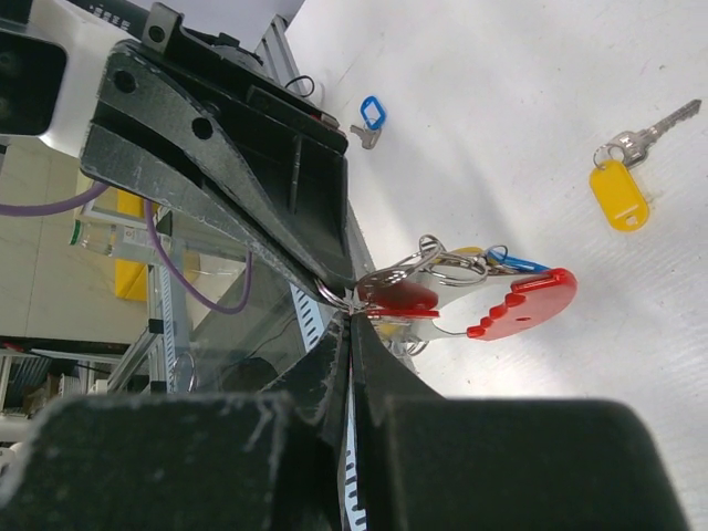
The approach depth from the fingertips to the yellow tag located at [623, 204] is about eleven centimetres.
